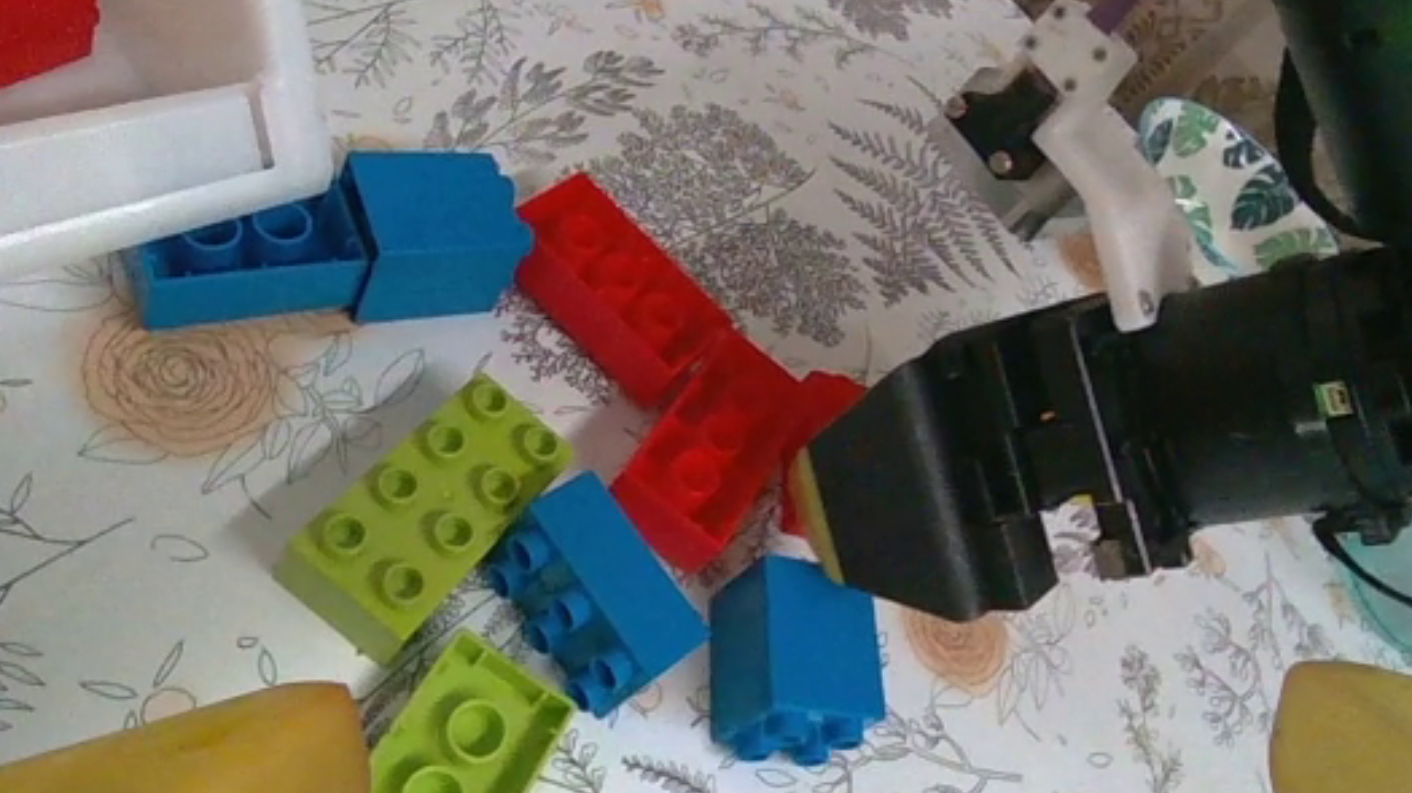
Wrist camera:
Am I right that the blue lego located at x=601, y=603 is wider than 3.4 cm?
(A) No (B) Yes

B

I'm wondering whether the green brick located at x=407, y=530 is less wide than 6 cm.
(A) No (B) Yes

B

Let's figure out how wide the blue brick located at x=797, y=670 is.
(A) 4 cm (B) 8 cm

A

